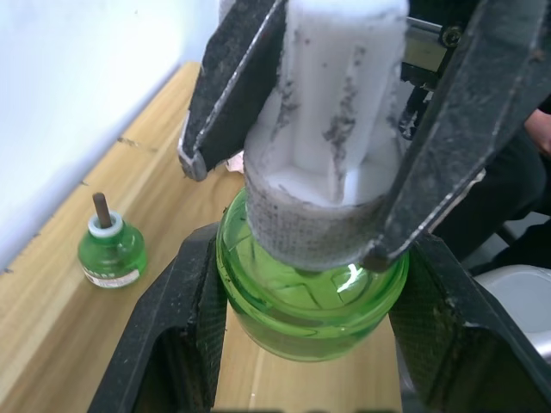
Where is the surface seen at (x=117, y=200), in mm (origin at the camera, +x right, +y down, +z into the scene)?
(-141, -4, 311)

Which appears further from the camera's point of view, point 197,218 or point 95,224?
point 197,218

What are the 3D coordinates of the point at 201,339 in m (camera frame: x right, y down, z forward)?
(-0.013, 0.024, 0.061)

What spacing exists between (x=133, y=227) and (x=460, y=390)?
0.227 meters

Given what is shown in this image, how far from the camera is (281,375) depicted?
8.96 inches

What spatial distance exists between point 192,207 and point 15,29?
0.198 m

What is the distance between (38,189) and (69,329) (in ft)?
0.515

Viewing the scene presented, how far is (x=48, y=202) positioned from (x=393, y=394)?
0.328 metres

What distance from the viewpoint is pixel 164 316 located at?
0.060 metres

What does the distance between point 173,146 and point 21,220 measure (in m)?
0.155

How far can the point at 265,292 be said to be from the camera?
6.5 cm

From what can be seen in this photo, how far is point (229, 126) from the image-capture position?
0.199 ft

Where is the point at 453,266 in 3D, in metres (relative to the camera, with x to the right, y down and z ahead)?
(0.037, 0.012, 0.068)

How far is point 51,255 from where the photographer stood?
0.266m

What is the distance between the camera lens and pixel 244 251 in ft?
0.225

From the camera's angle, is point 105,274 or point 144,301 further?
point 105,274

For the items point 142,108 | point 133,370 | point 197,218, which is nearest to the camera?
point 133,370

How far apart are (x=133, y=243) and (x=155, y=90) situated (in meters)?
0.337

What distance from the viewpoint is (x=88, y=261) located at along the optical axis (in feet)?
0.749

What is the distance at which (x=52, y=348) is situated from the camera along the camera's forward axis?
8.71 inches

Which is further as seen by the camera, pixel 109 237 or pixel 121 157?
pixel 121 157

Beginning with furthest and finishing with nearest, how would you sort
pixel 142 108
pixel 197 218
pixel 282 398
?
pixel 142 108, pixel 197 218, pixel 282 398

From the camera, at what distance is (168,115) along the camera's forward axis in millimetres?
412
